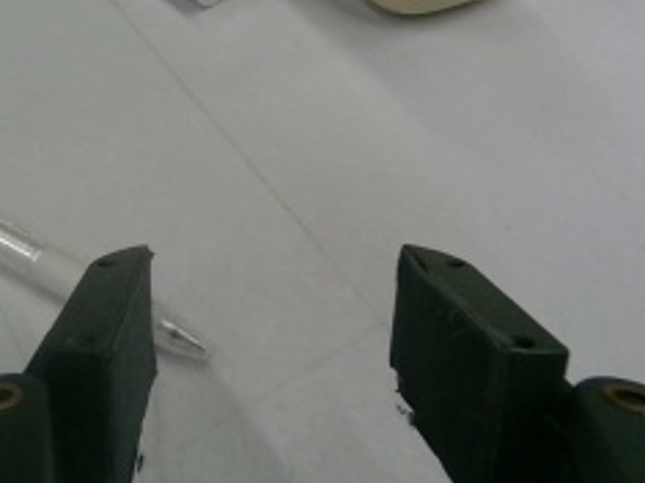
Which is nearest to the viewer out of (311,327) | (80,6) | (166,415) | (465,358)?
(465,358)

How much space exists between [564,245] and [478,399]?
0.147 meters

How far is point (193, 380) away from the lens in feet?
0.511

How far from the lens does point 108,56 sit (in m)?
0.218

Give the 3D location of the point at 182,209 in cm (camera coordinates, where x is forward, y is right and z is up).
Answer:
(18.6, -4.5, 1.0)

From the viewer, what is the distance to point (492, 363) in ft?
0.250

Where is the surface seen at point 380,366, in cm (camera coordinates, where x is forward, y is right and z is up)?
(17.1, 1.5, -3.5)

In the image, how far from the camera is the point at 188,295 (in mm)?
170

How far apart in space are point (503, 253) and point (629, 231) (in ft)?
0.163

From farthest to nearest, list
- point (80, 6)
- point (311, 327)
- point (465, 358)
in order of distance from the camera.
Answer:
point (80, 6)
point (311, 327)
point (465, 358)

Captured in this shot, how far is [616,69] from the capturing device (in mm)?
275

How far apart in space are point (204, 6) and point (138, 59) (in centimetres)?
4.2

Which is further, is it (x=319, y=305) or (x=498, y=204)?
(x=498, y=204)

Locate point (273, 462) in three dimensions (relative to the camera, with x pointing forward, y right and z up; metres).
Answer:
(0.149, -0.013, -0.056)

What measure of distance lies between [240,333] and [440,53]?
0.155 metres

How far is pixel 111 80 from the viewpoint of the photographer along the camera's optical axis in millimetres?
211

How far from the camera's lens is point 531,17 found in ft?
0.936

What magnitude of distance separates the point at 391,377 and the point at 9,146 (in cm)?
14.1

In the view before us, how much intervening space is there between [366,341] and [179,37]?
141 mm

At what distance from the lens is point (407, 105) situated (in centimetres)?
23.6

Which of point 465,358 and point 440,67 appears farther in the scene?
point 440,67

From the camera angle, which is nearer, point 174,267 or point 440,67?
point 174,267

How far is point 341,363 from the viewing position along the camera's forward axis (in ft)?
0.555
